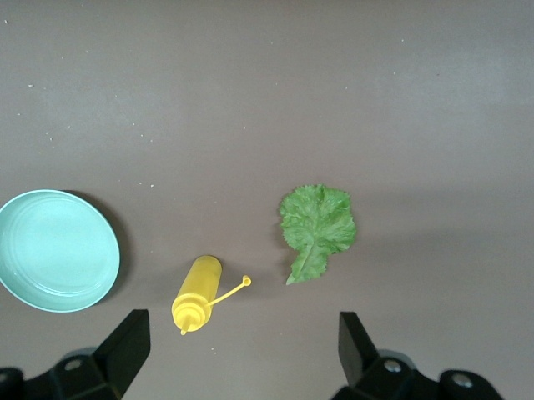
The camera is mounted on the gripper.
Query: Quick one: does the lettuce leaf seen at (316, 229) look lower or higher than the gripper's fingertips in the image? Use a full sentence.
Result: In the image, the lettuce leaf seen at (316, 229) appears higher than the gripper's fingertips.
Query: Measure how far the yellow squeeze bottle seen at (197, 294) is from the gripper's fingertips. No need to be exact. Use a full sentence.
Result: From the end effector fingertips to the yellow squeeze bottle seen at (197, 294) it is 0.25 meters.
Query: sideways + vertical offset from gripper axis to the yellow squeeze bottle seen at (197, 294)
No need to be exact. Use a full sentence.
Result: Move the gripper 0.07 meters to the left and 0.08 meters down.
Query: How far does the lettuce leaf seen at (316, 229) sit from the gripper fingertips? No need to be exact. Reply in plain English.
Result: Distance from the fingertips to the lettuce leaf seen at (316, 229): 0.35 meters.
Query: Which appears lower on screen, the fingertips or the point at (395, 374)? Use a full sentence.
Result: In the 2D image, the point at (395, 374) appears lower than the fingertips.
